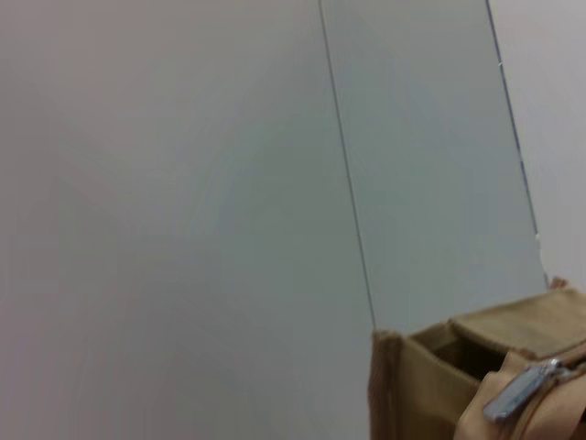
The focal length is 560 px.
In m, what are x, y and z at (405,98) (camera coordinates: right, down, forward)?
(0.142, -0.149, 0.674)

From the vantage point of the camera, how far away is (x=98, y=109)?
42.0 cm

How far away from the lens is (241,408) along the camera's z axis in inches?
17.76

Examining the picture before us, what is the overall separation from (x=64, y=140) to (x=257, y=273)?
0.617 feet

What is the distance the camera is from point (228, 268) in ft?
1.531

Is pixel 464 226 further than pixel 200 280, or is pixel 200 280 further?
pixel 464 226

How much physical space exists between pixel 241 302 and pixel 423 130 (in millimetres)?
349

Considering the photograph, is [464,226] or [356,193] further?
[464,226]

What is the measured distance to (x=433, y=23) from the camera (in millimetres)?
745

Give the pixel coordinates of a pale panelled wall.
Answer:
(276, 183)

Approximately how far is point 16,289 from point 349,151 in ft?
1.152

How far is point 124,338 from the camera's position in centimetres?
40.2

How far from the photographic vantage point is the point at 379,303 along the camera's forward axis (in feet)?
1.895

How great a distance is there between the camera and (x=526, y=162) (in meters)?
0.822

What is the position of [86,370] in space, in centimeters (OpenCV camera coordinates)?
(-13.6, 10.1, 38.3)

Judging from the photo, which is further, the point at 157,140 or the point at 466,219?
the point at 466,219

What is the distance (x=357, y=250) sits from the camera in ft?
1.879

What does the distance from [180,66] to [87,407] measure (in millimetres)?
277
